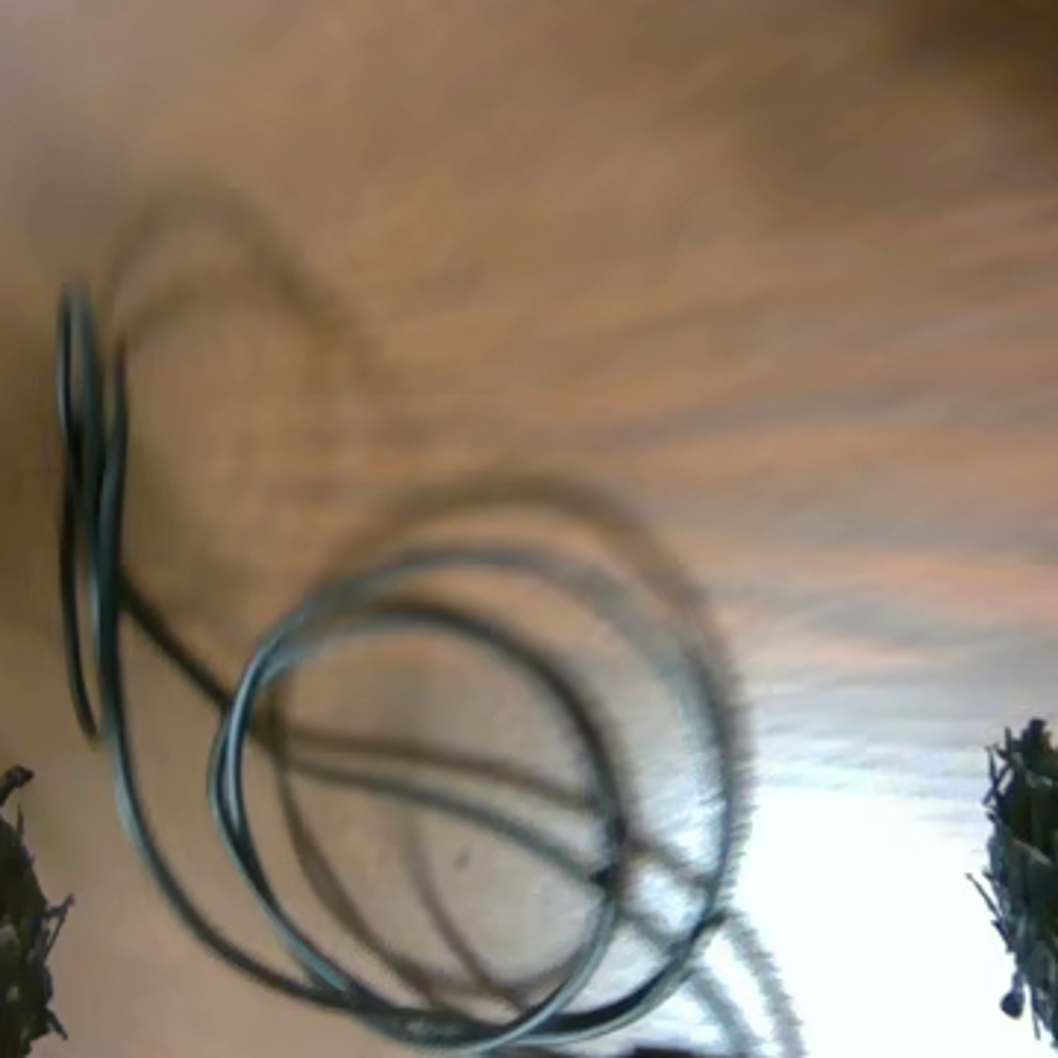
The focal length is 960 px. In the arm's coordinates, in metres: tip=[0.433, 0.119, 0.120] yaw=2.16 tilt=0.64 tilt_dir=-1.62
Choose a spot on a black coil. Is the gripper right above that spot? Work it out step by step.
Black coil: pixel (362, 603)
Going straight down, the gripper lands at: (789, 656)
Error right in the picture ~ -0.114 m
Error up in the picture ~ 0.002 m
Picture right, in the arm's axes = (cos(yaw), sin(yaw)) = (cos(2.16), sin(2.16)) = (-0.556, 0.831)
Picture up, in the arm's axes = (-sin(yaw), cos(yaw)) = (-0.831, -0.556)
Move = error right * picture right + error up * picture up = -0.114 * (-0.556, 0.831) + 0.002 * (-0.831, -0.556) = (0.062, -0.096) m
New position = tip + move = (0.433, 0.119) + (0.062, -0.096) = (0.495, 0.023) m
Length of the move = sqrt(0.062**2 + (-0.096)**2) = 0.114 m
Lined up (within 0.02 m)? 0.114 >= 0.02, so no
